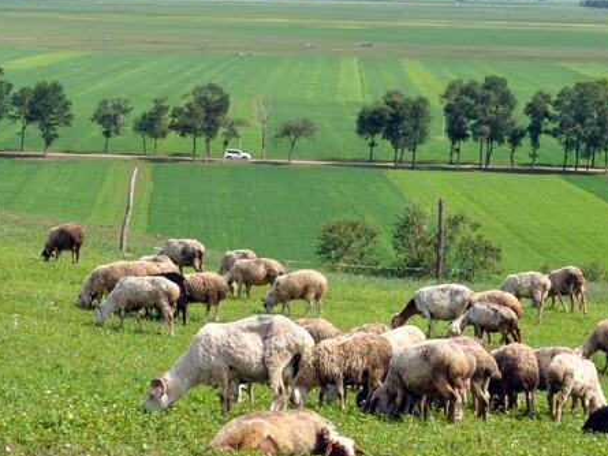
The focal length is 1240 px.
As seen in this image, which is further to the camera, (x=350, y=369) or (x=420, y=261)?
(x=420, y=261)

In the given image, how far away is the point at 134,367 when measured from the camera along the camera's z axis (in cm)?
2391

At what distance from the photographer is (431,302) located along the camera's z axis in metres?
31.3

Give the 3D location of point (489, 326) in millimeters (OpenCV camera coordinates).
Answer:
(4263, 2265, 28738)

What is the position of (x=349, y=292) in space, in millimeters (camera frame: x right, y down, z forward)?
(1409, 2025, 39112)

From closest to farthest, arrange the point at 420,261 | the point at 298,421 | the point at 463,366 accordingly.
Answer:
the point at 298,421, the point at 463,366, the point at 420,261

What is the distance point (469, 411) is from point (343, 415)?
8.70ft

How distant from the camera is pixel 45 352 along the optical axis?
24.8 m

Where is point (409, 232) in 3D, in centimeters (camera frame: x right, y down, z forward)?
(552, 24, 6539)

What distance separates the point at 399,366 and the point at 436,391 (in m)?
0.75

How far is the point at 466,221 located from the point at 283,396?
175 ft

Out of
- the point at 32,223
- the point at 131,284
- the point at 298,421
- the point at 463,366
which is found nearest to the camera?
the point at 298,421

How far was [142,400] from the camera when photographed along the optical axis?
2069cm

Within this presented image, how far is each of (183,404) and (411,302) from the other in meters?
11.7

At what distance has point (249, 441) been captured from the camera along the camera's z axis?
17208 millimetres

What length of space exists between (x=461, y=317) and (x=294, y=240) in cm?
4430

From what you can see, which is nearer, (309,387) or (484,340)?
(309,387)

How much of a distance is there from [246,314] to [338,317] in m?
2.43

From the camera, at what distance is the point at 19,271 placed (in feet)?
124

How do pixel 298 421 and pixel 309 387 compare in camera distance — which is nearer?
pixel 298 421

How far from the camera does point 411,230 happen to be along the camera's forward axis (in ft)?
215

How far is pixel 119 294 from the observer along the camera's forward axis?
2928 cm

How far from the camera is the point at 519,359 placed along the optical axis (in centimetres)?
2241
